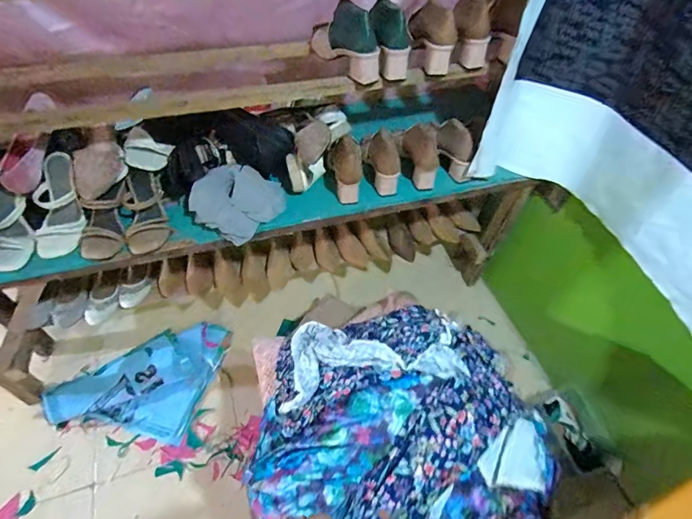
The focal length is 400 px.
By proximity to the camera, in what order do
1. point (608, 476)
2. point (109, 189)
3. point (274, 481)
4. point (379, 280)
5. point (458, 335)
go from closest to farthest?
point (274, 481)
point (458, 335)
point (109, 189)
point (608, 476)
point (379, 280)

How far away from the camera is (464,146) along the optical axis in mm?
996

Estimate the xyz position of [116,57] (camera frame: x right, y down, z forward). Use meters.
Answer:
(-0.532, -0.467, 0.916)

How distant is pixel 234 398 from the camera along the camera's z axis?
123.5cm

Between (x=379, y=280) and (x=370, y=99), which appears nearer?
(x=370, y=99)

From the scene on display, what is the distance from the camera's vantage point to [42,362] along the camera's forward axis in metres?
1.246

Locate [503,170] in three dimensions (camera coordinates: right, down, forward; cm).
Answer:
(39.5, -22.3, 98.7)

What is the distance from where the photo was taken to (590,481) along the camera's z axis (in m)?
1.126

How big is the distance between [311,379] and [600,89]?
899mm

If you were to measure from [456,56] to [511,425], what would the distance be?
2.483ft

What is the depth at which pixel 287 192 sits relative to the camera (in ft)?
3.071

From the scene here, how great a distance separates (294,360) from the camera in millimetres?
796

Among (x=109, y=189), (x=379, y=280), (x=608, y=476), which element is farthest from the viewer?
(x=379, y=280)

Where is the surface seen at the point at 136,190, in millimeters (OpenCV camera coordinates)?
(-466, -154, 879)

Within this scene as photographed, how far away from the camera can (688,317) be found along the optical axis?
0.783 metres

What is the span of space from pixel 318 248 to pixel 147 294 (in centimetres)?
53.9

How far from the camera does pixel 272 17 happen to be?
3.217ft

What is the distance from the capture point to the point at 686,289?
0.790m

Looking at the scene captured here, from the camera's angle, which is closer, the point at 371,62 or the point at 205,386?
the point at 371,62

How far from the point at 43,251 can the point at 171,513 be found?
76.9 cm

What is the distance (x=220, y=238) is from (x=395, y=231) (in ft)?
2.090

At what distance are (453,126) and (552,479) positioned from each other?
2.694 feet

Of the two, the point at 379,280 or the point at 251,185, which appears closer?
the point at 251,185
